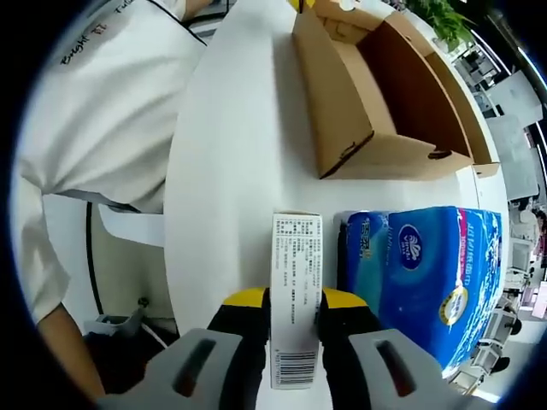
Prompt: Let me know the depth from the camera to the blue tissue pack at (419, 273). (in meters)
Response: 0.066

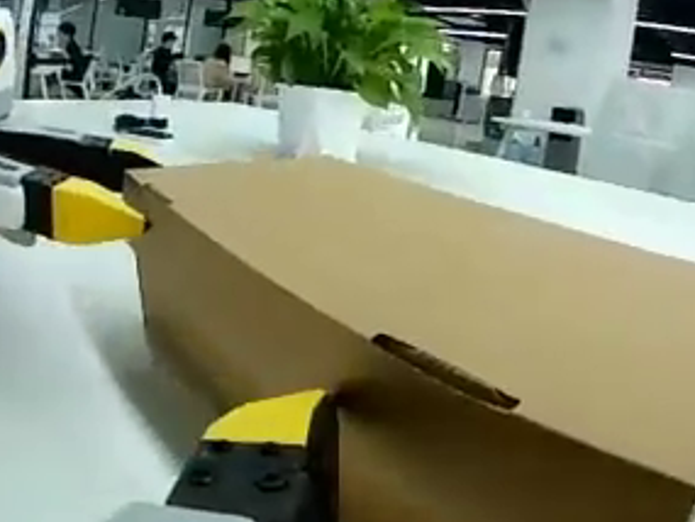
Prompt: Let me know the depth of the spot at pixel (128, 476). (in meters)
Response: 0.184

